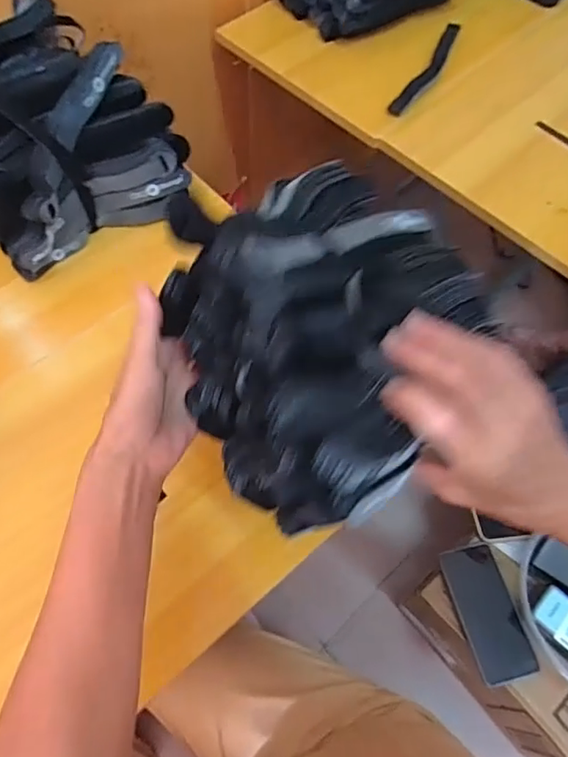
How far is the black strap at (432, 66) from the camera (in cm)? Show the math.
Edge pixels: (460, 25), (393, 116)
True size: about 14.6 cm
Apparent size = sqrt((460 - 393)^2 + (116 - 25)^2) = 113 px
Focal length: about 550 px
Distance from the camera = focal length * true size / apparent size = 550 * 14.6 / 113 = 71.1 cm
